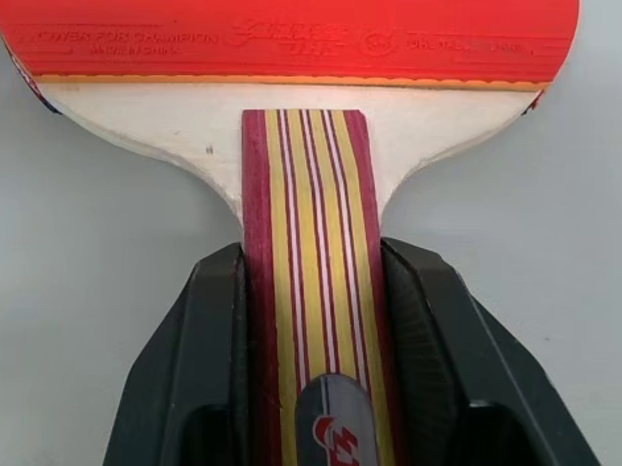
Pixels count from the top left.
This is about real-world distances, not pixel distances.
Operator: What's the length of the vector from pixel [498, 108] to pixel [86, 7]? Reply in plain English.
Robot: Roughly 8.9cm.
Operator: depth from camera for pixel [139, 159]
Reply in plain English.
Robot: About 11.7cm.
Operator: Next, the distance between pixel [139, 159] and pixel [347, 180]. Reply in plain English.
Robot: ~5.2cm
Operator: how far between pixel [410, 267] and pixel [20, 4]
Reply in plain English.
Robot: My estimate is 9.2cm.
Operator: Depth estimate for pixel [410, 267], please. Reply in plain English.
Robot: Maybe 7.9cm.
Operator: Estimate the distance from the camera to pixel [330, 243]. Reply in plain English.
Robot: 8.7cm, roughly.
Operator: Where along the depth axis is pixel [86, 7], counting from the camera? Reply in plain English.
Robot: Around 10.1cm.
